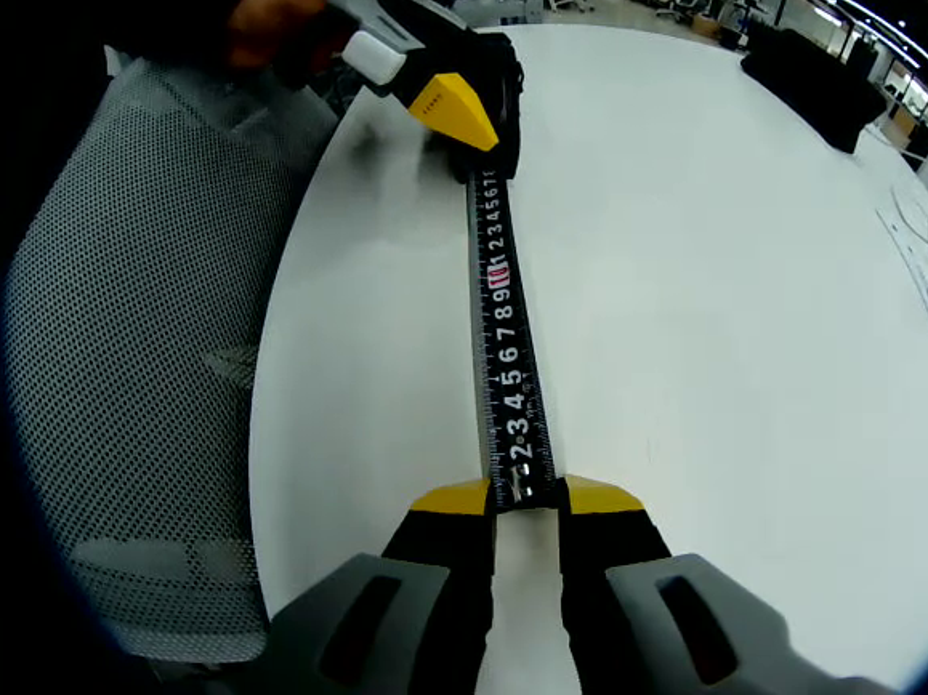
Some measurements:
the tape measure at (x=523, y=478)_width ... 23 millimeters
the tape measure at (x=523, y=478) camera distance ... 114 millimeters
